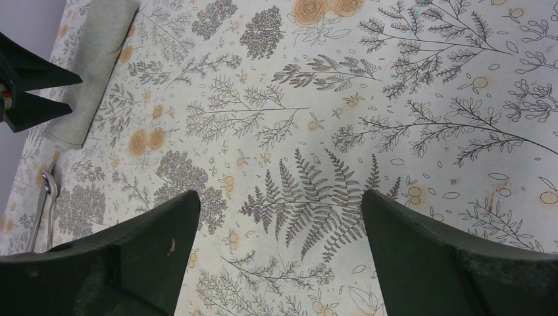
Operator: please estimate depth for pixel [472, 51]
Measure in centimeters.
Robot: 21.4
Operator: how much further is pixel [420, 22] than pixel [81, 278] from the cam
Measure in centimeters.
Robot: 17.4
Operator: So how far away from us is pixel [300, 145] in this picture? Measure in centimeters.
Robot: 27.3
Operator: Find the distance between pixel [66, 45] and the camera. Measure in centimeters.
Robot: 56.5
Operator: Please tell me the depth of pixel [260, 176] as seen from the camera. Measure in centimeters.
Robot: 29.0
